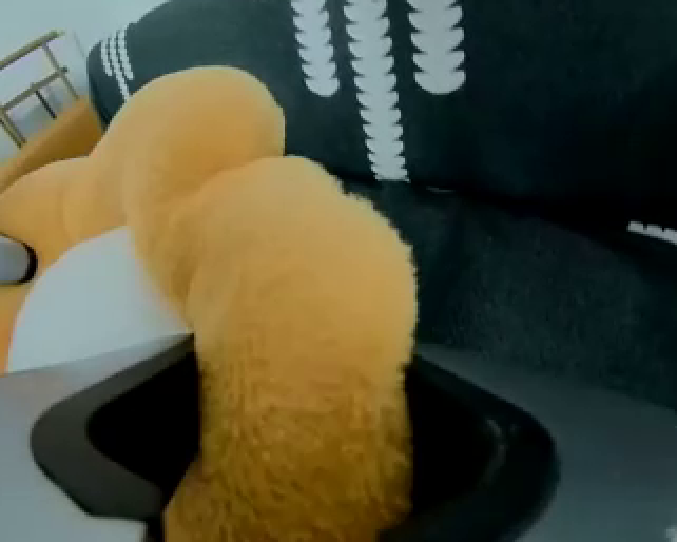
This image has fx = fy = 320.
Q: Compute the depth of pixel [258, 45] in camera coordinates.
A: Roughly 31.3 centimeters.
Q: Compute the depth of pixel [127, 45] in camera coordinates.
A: Roughly 45.7 centimeters.
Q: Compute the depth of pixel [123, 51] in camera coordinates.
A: Roughly 47.8 centimeters.
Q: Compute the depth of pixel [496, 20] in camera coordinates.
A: Roughly 18.6 centimeters.
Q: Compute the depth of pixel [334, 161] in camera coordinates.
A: Roughly 38.6 centimeters.
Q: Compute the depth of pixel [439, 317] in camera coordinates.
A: Roughly 25.1 centimeters.
